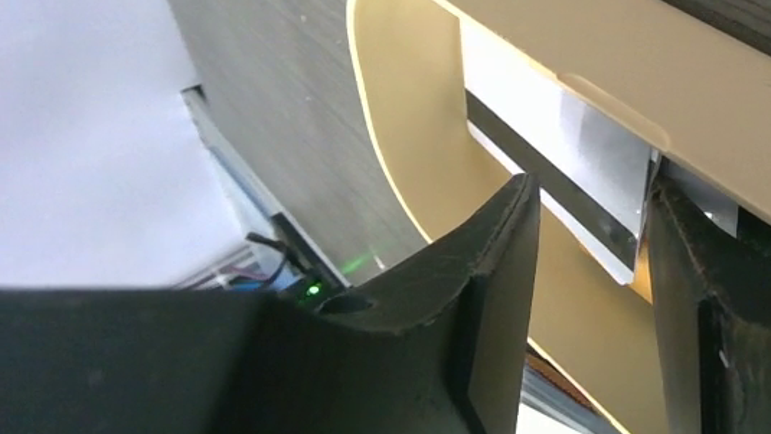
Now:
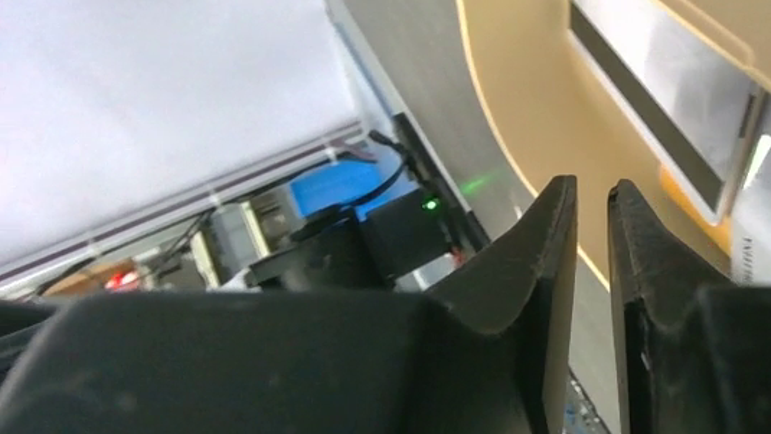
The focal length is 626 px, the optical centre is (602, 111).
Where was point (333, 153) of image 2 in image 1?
[225, 280]
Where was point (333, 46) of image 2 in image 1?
[211, 173]
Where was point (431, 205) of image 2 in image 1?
[314, 290]
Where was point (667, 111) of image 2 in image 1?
moved
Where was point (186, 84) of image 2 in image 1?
[55, 232]
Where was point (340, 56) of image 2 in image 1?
[220, 182]
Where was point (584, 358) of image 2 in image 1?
hidden
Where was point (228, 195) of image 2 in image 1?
hidden
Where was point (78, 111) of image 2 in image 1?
out of view
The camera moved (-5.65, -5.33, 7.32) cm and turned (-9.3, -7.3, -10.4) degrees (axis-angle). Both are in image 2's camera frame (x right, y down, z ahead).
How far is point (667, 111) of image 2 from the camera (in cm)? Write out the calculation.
In image 1: it moved, so can't triangulate
Estimated depth ~ 16.5 cm
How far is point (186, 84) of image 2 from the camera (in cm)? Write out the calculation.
In image 1: (55, 232)
Lens distortion: too large to triangulate
Estimated depth ~ 65.8 cm
